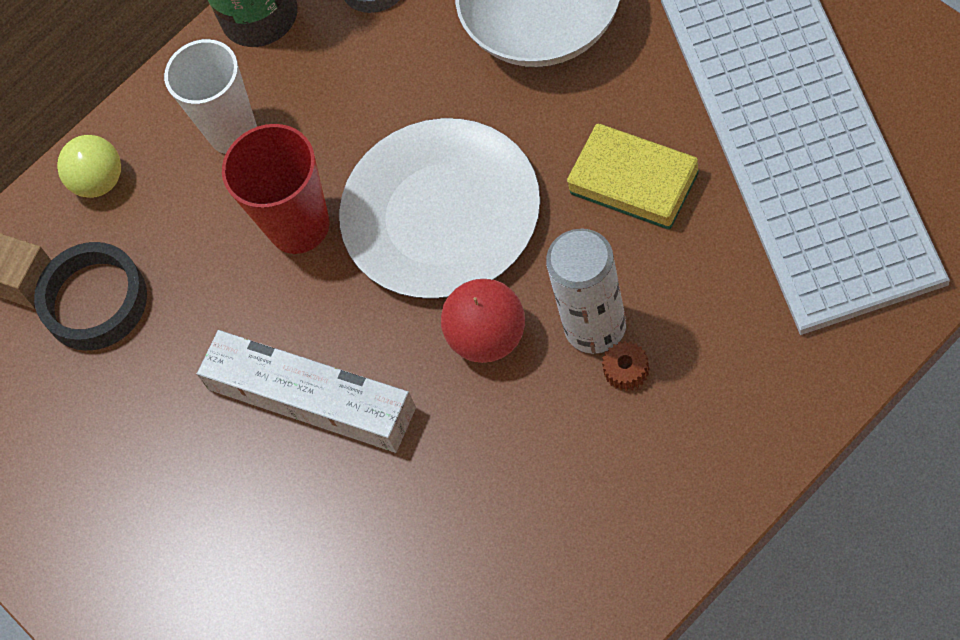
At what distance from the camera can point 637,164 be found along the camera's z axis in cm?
165.0

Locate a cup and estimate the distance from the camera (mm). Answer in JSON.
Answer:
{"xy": [274, 177], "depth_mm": 1680}

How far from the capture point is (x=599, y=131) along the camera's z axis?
1.670 m

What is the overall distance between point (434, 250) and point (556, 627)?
0.357 meters

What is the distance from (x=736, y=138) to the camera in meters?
1.656

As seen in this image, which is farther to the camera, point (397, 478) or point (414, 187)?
point (414, 187)

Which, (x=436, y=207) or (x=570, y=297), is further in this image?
(x=436, y=207)

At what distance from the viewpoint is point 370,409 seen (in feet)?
5.181

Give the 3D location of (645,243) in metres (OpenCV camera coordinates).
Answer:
(0.143, -0.066, 1.646)

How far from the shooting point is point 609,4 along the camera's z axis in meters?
1.723

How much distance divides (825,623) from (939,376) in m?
0.357

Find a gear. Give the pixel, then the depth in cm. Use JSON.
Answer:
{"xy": [621, 358], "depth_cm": 159.0}

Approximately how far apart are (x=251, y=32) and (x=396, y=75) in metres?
0.143

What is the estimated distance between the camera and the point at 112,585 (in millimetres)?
1587

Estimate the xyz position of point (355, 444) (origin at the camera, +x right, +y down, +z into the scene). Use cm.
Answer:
(-10.5, 10.5, 160.7)

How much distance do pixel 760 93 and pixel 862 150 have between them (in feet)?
0.347

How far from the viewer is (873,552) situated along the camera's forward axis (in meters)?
2.341

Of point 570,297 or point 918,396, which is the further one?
point 918,396

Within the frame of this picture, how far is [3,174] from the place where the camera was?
90.25 inches
